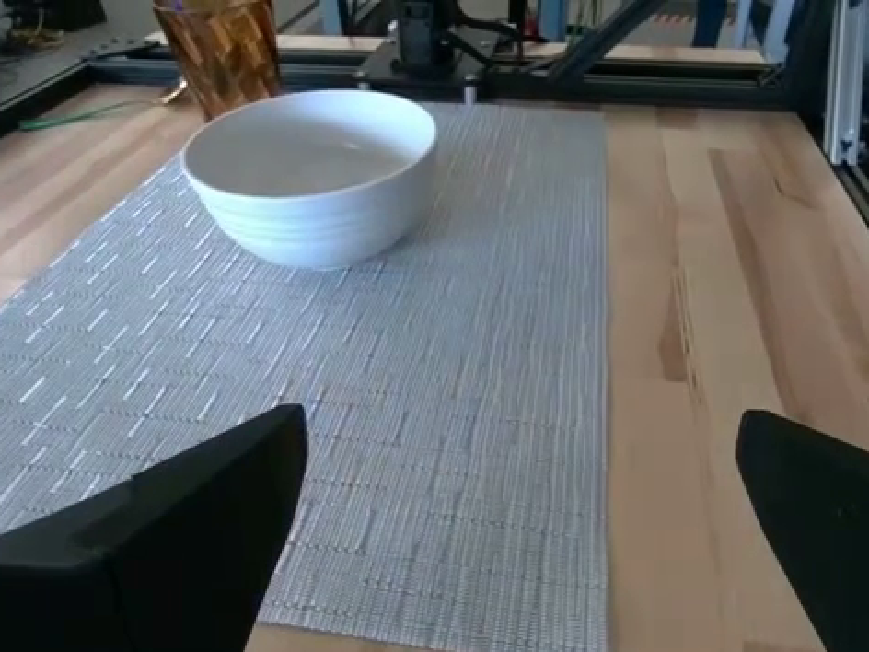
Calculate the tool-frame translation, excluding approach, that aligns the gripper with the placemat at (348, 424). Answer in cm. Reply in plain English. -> In the gripper's frame, pointing the fingers straight at the placemat at (348, 424) calls for a shift of 7.7 centimetres left and 8.7 centimetres down.
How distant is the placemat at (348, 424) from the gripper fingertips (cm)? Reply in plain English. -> The gap between the jaw tips and the placemat at (348, 424) is about 20.4 centimetres.
